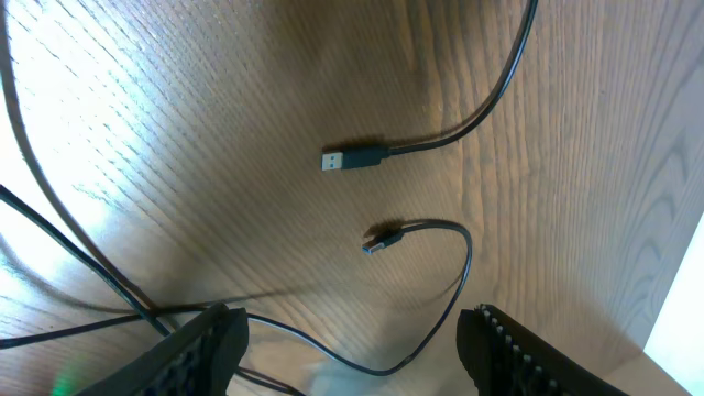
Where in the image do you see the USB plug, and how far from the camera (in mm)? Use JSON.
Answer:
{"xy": [350, 160], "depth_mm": 228}

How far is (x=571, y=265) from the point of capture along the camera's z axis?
0.463 meters

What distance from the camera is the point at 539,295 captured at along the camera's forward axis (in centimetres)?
48.2

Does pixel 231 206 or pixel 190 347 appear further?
pixel 231 206

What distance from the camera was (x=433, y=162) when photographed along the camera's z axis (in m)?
0.263

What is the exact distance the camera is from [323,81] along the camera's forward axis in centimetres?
19.7

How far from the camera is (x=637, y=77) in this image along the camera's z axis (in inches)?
11.51

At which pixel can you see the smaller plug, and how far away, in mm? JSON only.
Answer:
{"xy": [380, 239], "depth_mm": 287}

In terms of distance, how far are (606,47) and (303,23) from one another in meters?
0.229

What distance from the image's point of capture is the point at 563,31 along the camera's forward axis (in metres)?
0.237

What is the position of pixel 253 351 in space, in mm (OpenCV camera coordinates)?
(-90, 136, 317)

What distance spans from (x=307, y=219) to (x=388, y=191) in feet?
0.205

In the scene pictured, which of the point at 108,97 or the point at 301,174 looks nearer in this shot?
the point at 108,97

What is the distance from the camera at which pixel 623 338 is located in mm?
807

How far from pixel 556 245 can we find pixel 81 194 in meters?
0.446

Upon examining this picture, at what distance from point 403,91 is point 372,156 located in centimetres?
4.5

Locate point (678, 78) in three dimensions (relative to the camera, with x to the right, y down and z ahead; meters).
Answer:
(0.287, -0.106, 0.313)

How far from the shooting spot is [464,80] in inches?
9.09

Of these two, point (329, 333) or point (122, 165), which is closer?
point (122, 165)
